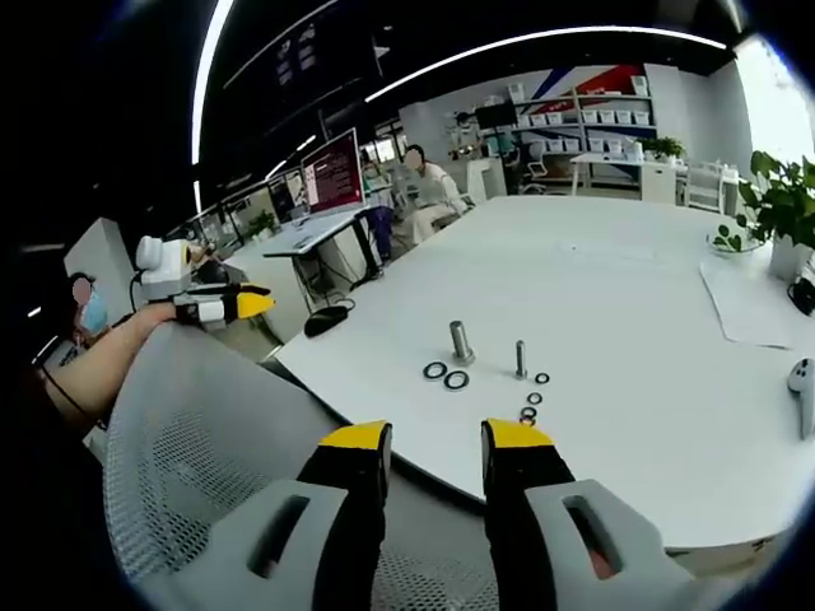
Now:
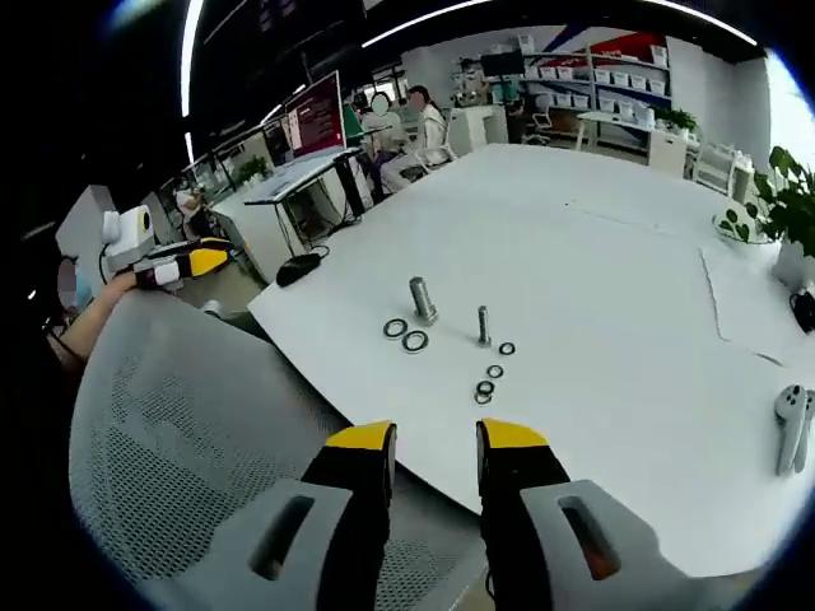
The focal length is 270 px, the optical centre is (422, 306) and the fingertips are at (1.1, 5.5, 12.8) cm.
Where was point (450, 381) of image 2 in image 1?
[492, 412]
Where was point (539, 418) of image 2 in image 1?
[579, 433]
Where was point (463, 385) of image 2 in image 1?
[506, 414]
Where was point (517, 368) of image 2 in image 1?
[555, 396]
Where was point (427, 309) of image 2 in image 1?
[464, 351]
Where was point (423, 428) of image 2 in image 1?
[473, 455]
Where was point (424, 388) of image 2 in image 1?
[470, 420]
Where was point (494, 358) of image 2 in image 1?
[532, 387]
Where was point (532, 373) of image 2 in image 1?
[569, 399]
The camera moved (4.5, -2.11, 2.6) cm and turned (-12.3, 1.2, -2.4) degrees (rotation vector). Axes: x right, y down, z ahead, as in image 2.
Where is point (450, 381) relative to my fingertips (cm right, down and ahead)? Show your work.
Same point in image 1: (492, 412)
Lens distortion: too large to triangulate
Estimated depth ≈ 29.4 cm
Right of the camera ≈ 3.1 cm
Down from the camera ≈ 8.4 cm
Offset = (right, down, depth) − fingertips = (3.1, 8.4, 29.4) − (1.1, 5.5, 12.8) = (2.0, 2.9, 16.6) cm
Between the fingers? no
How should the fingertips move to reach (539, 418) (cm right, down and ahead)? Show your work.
Same point in image 1: (579, 433)
Lens distortion: too large to triangulate
Estimated depth ≈ 23.7 cm
Right of the camera ≈ 11.7 cm
Down from the camera ≈ 11.3 cm
Offset = (right, down, depth) − fingertips = (11.7, 11.3, 23.7) − (1.1, 5.5, 12.8) = (10.6, 5.8, 10.9) cm
Between the fingers? no
